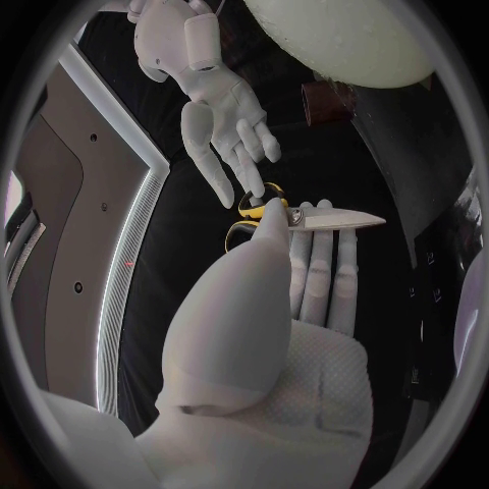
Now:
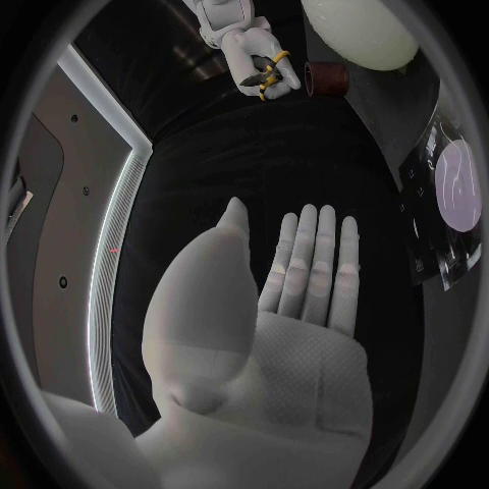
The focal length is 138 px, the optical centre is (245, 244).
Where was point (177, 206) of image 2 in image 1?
[186, 232]
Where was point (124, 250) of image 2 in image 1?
[138, 264]
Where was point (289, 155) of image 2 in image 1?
[296, 187]
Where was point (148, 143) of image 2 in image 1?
[165, 162]
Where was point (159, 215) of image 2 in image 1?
[170, 237]
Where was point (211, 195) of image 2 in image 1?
[216, 225]
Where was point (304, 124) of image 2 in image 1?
[314, 150]
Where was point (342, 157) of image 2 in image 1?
[356, 189]
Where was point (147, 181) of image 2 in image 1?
[163, 200]
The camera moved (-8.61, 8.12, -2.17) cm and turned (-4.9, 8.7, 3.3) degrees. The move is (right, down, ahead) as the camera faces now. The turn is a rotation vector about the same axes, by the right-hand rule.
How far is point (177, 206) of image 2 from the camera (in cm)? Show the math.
Match in image 1: (186, 232)
Lens distortion: too large to triangulate
Depth by eye ≈ 78.0 cm
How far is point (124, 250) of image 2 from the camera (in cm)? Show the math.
Match in image 1: (138, 264)
Lens distortion: too large to triangulate
Depth by eye ≈ 93.2 cm
